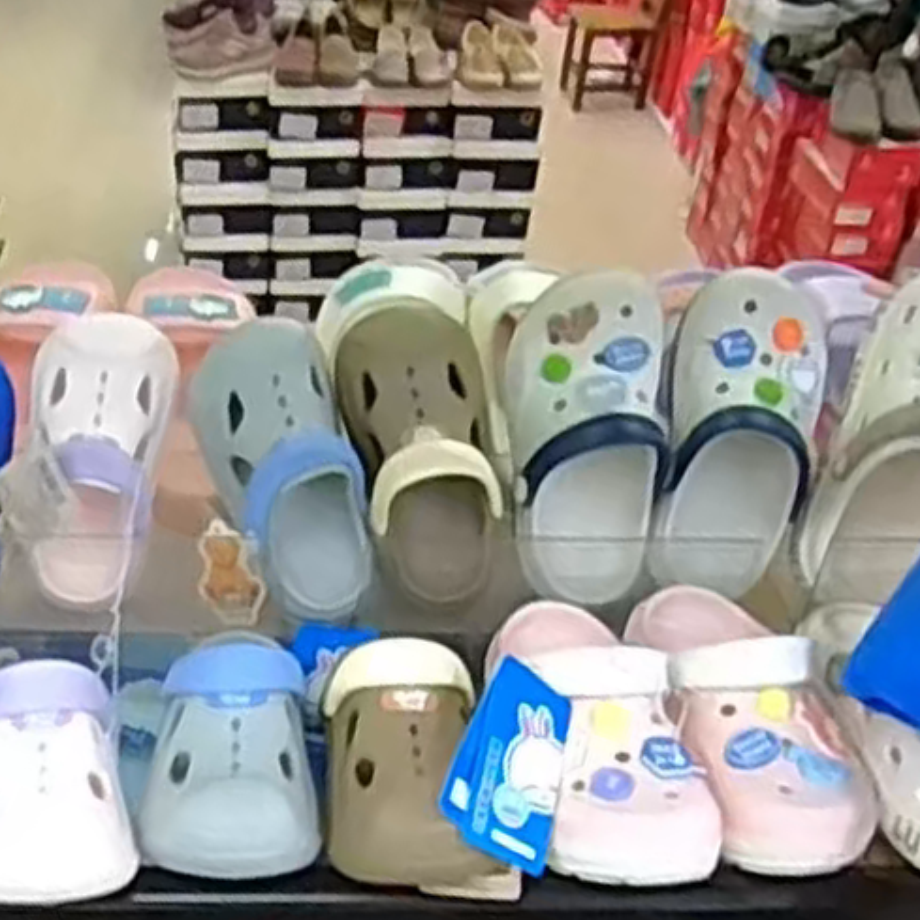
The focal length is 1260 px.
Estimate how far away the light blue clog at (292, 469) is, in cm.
72.7
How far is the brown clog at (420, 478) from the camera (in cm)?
72.9
